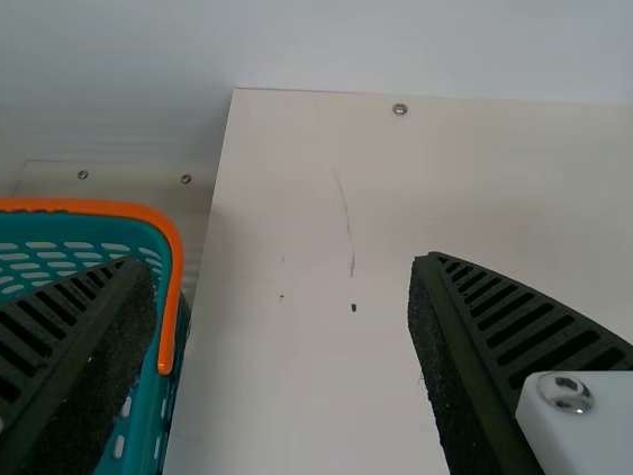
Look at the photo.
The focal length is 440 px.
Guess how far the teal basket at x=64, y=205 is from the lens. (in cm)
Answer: 34.0 centimeters.
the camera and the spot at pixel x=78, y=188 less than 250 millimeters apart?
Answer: Nope.
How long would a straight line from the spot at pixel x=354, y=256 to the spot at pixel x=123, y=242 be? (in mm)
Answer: 194 millimeters.
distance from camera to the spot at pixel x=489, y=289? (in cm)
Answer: 9.6 centimeters.
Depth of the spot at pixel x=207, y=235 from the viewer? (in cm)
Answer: 37.7 centimeters.
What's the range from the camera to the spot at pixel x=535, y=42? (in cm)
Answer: 37.9 centimeters.
